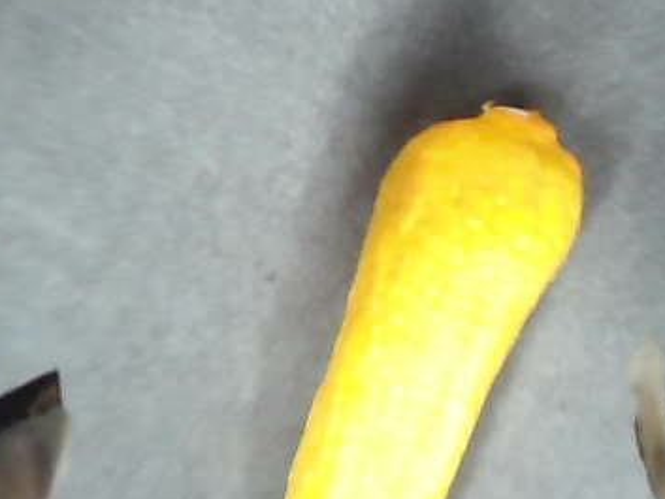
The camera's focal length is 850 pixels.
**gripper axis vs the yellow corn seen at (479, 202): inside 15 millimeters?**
No.

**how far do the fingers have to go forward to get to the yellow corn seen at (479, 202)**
Roughly 4.2 centimeters.

